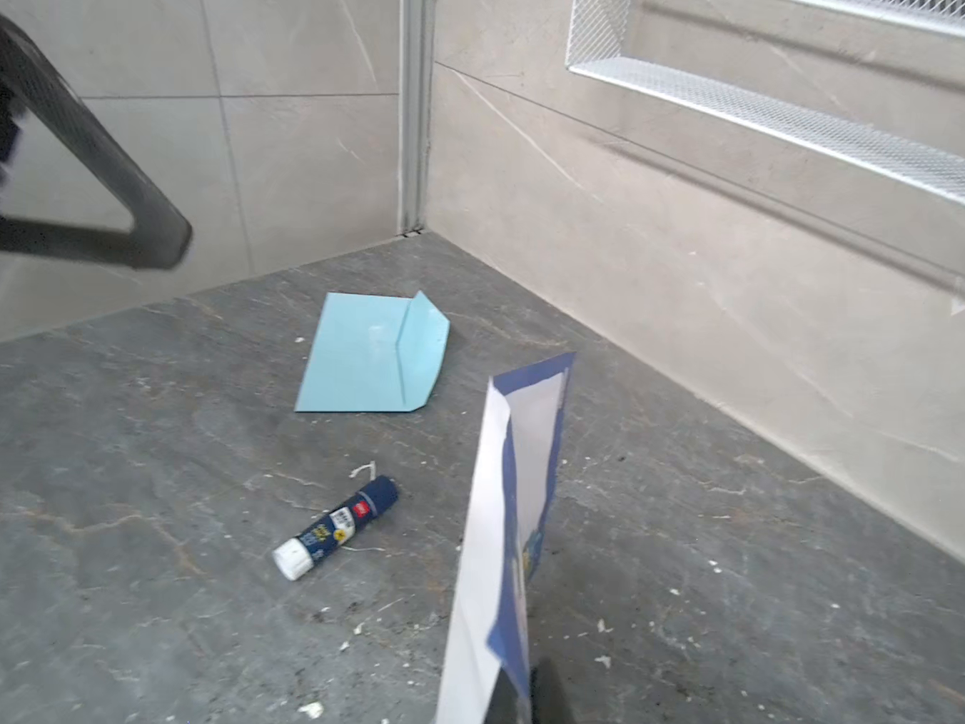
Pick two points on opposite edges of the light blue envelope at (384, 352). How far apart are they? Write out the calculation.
Real size: about 15.0 cm
Edges: (310, 352), (444, 352)
Apparent size = 444 - 310 = 134 px
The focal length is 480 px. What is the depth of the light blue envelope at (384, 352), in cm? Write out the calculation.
Depth = focal length * real size / apparent size = 480 * 15.0 / 134 = 53.7 cm
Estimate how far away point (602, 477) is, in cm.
48.6
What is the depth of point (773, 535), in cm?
47.2
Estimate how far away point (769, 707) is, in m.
0.352
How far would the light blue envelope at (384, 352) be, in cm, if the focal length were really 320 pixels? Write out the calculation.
Depth = focal length * real size / apparent size = 320 * 15.0 / 134 = 35.8 cm
